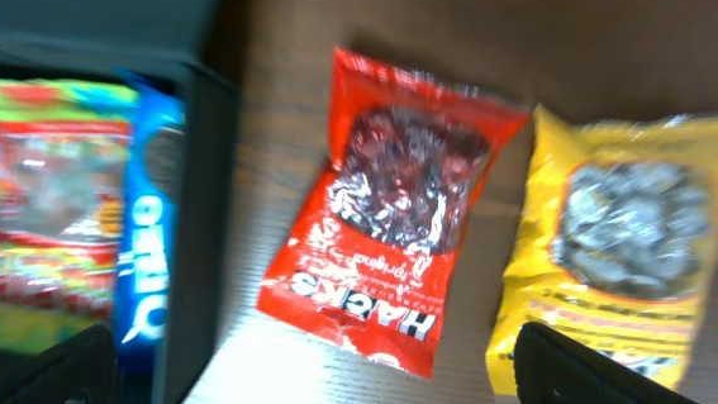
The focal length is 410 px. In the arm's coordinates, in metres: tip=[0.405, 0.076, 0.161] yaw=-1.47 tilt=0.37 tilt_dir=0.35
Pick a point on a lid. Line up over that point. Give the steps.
Lid: at (112, 17)
Spot straight below the gripper: (333, 249)
Gap right in the picture: about -0.098 m
Gap up in the picture: about 0.112 m
Picture right, in the arm's axes = (cos(yaw), sin(yaw)) = (cos(-1.47), sin(-1.47)) = (0.101, -0.995)
Picture up, in the arm's axes = (-sin(yaw), cos(yaw)) = (0.995, 0.101)
Move = gap right * picture right + gap up * picture up = -0.098 * (0.101, -0.995) + 0.112 * (0.995, 0.101) = (0.102, 0.109) m
New position = tip + move = (0.405, 0.076) + (0.102, 0.109) = (0.507, 0.185) m
Length of the move = sqrt(0.102^2 + 0.109^2) = 0.149 m
Lined up before moving (within 0.02 m)? 0.149 >= 0.02, so no
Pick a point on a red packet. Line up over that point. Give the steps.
Red packet: at (359, 272)
Spot straight below the gripper: (333, 249)
Gap right in the picture: about 0.015 m
Gap up in the picture: about -0.014 m
Picture right, in the arm's axes = (cos(yaw), sin(yaw)) = (cos(-1.47), sin(-1.47)) = (0.101, -0.995)
Picture up, in the arm's axes = (-sin(yaw), cos(yaw)) = (0.995, 0.101)
Move = gap right * picture right + gap up * picture up = 0.015 * (0.101, -0.995) + (-0.014) * (0.995, 0.101) = (-0.012, -0.016) m
New position = tip + move = (0.405, 0.076) + (-0.012, -0.016) = (0.393, 0.060) m
Length of the move = sqrt((-0.012)^2 + (-0.016)^2) = 0.02000 m
Lined up before moving (within 0.02 m)? 0.02000 >= 0.02, so no
